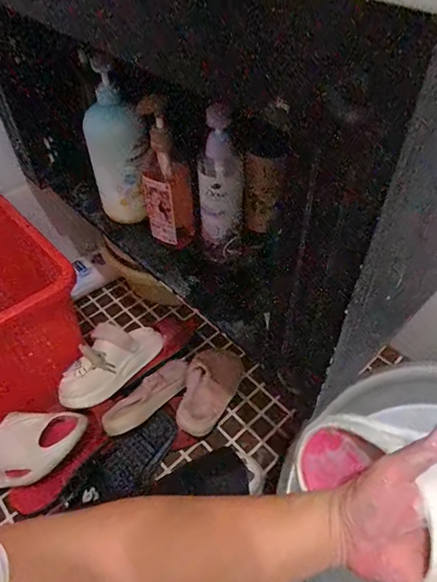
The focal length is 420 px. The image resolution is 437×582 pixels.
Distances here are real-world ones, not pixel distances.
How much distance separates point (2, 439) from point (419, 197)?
794 millimetres

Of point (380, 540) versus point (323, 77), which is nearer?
point (380, 540)

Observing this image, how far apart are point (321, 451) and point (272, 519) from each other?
0.127 metres

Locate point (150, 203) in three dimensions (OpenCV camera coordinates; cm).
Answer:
(-10.3, -13.3, 63.7)

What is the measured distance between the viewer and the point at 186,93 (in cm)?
52.4

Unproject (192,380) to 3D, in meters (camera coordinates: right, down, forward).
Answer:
(-0.053, 0.180, 0.845)

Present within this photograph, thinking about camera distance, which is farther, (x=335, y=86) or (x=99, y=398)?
(x=99, y=398)

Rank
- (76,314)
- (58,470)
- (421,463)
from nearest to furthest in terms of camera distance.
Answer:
1. (421,463)
2. (58,470)
3. (76,314)

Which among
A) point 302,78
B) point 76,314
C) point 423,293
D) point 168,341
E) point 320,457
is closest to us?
point 320,457

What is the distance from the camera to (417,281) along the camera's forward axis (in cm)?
75.9

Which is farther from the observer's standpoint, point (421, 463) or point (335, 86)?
point (335, 86)

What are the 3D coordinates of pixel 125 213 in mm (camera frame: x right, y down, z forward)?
(-157, -131, 715)

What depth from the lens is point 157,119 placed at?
557mm

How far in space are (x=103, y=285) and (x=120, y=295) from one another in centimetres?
5.2

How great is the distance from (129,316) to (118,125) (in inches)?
23.32

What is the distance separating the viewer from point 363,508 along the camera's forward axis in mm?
303

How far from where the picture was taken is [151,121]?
1.835 feet

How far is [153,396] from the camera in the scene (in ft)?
2.613

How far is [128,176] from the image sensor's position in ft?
2.182

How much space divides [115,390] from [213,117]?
53.4 centimetres

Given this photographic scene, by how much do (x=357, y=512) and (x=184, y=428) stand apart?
1.657ft

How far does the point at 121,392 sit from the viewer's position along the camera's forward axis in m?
0.830

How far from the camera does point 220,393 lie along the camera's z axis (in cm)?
85.7
